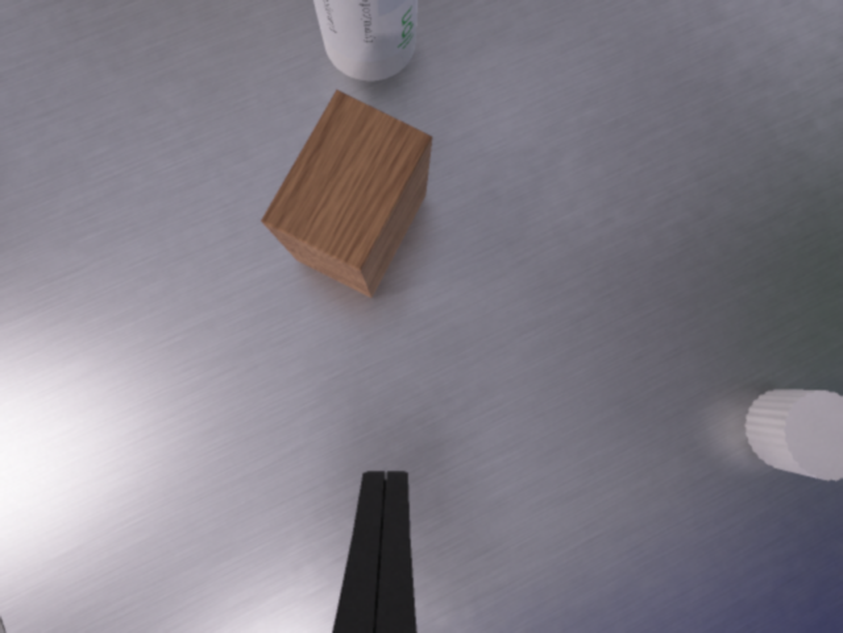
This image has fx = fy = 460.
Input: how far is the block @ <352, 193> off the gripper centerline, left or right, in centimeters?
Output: left: 1.6
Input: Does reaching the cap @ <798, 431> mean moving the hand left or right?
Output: right
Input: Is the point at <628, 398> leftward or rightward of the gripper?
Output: right
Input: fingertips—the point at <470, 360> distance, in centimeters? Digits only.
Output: 10.4
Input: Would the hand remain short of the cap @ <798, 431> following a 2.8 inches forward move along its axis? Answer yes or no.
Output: no
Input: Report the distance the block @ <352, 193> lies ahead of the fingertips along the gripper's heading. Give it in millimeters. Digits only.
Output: 89
